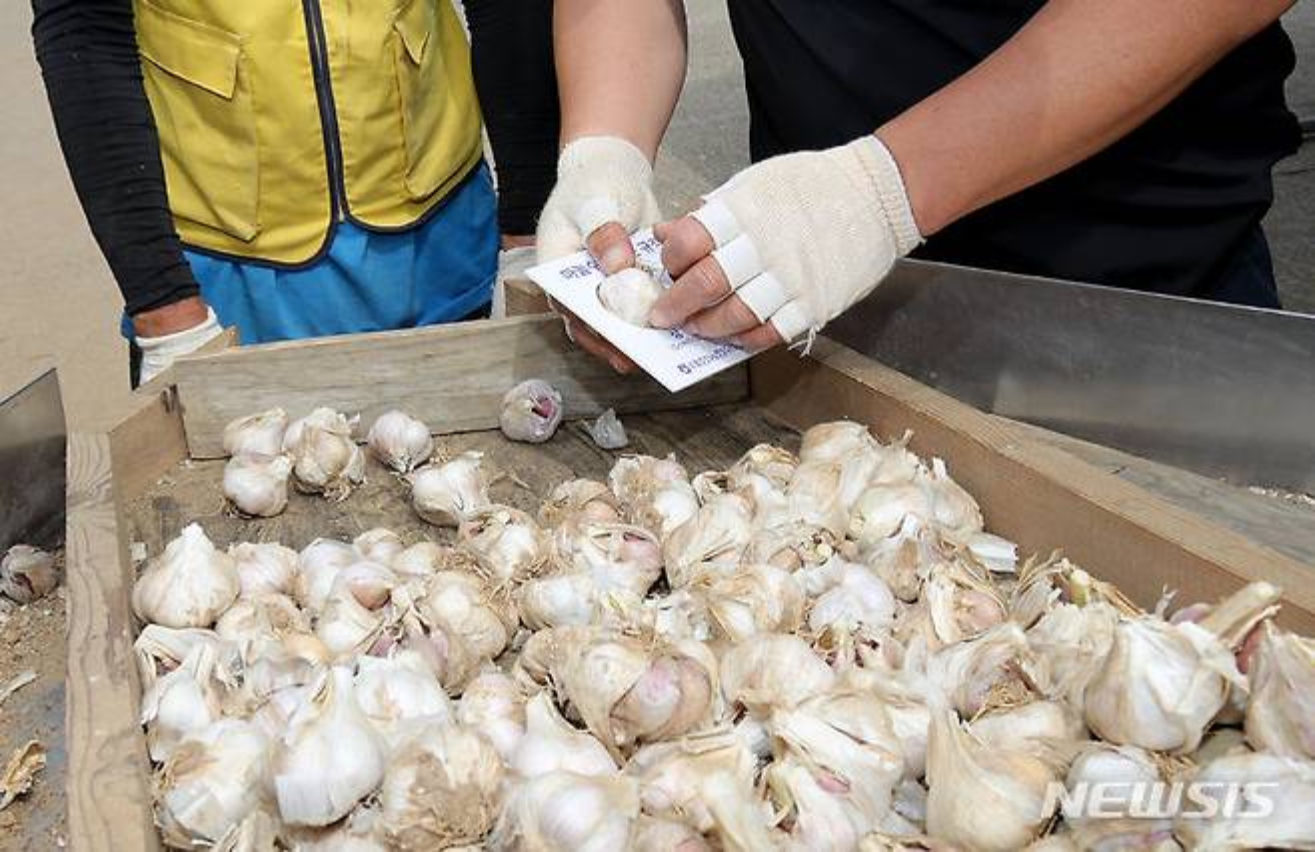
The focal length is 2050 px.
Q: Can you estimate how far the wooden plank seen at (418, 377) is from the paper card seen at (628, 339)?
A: About 0.21 meters, straight-line.
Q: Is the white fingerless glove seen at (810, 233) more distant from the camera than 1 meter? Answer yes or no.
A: Yes.
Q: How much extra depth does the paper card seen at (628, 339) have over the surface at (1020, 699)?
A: About 0.28 meters.
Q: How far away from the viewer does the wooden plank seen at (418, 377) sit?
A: Its depth is about 1.59 meters.
